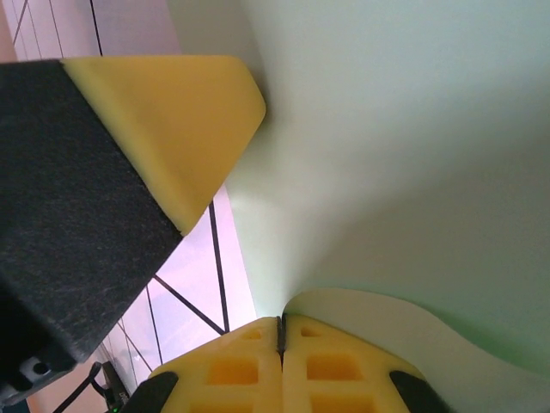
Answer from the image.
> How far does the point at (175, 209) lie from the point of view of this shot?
6.4 centimetres from the camera.
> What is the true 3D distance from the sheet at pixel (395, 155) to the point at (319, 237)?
2.9 centimetres or so.
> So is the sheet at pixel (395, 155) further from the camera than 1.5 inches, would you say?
yes
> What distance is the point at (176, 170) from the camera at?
Around 6.3 centimetres.
